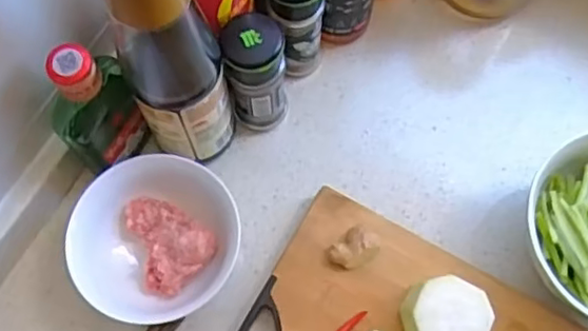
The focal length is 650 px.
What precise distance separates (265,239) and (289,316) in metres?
0.064

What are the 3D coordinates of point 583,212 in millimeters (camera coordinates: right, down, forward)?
(183, 30, 414)

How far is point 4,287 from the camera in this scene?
1.497 feet

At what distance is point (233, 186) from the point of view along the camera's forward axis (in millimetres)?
481

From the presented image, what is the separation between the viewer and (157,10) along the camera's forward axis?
12.46 inches

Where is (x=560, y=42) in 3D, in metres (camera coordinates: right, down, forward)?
(0.214, -0.099, 0.524)

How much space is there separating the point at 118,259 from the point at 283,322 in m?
0.118

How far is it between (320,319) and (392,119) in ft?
0.543

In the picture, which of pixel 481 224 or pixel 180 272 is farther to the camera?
pixel 481 224

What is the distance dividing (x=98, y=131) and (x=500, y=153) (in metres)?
0.296

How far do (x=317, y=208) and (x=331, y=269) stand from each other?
0.045 metres

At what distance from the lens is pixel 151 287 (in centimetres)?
43.4

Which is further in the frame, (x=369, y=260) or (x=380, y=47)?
(x=380, y=47)

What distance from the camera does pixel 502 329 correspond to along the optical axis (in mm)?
432

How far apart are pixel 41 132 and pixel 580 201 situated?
1.173 ft

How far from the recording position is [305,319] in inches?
16.99

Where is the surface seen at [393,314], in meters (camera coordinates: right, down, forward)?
(0.066, 0.099, 0.434)

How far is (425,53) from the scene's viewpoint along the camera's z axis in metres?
0.520

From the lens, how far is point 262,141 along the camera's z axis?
1.630 ft

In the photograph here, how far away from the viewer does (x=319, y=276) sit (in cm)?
44.3

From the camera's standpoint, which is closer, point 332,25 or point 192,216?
point 192,216
